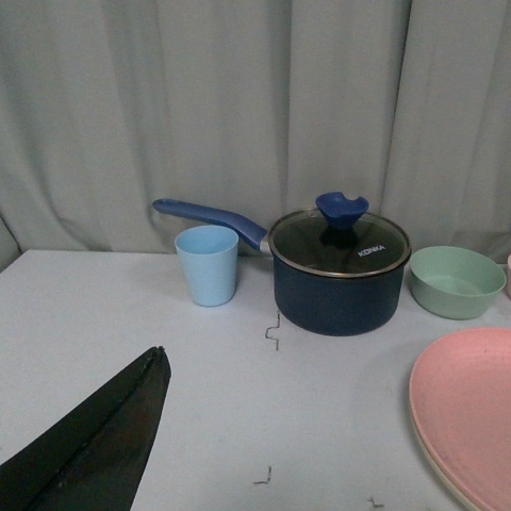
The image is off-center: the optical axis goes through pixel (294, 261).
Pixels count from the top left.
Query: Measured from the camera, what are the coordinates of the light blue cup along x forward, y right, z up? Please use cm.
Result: (50.3, -9.6, -0.5)
